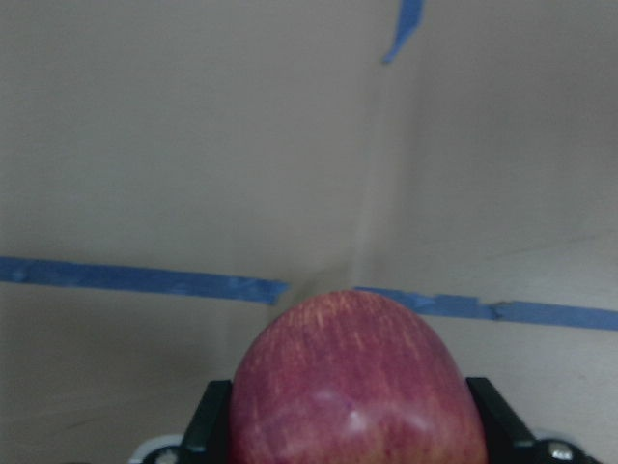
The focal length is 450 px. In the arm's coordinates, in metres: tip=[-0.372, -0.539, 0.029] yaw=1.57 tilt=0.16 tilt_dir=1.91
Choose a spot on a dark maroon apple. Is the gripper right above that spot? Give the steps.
Dark maroon apple: at (349, 379)
Spot straight below the gripper: (328, 361)
Gap right in the picture ≈ -0.008 m (measured in the arm's xy plane; from this camera angle, the point appears right of the landing spot)
Gap up in the picture ≈ 0.021 m (measured in the arm's xy plane; from this camera angle, the point appears below the landing spot)
Picture right, in the arm's axes = (cos(yaw), sin(yaw)) = (cos(1.57), sin(1.57)) = (0.001, 1.000)
Picture up, in the arm's axes = (-sin(yaw), cos(yaw)) = (-1.000, 0.001)
Move = gap right × picture right + gap up × picture up = -0.008 × (0.001, 1.000) + 0.021 × (-1.000, 0.001) = (-0.021, -0.008) m
New position = tip + move = (-0.372, -0.539) + (-0.021, -0.008) = (-0.393, -0.547) m
Length of the move = √((-0.021)² + (-0.008)²) = 0.022 m
Lined up (within 0.02 m)? 0.022 ≥ 0.02, so no
